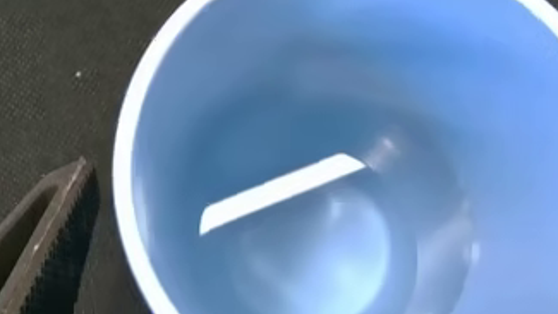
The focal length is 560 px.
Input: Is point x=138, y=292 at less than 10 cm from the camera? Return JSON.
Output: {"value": false}
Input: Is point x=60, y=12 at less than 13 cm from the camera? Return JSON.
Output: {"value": false}
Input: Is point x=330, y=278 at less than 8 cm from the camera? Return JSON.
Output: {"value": false}
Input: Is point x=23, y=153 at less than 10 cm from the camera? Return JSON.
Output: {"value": false}
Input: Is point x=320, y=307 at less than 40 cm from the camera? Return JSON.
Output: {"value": true}
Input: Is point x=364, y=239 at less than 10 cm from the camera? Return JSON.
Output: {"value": false}
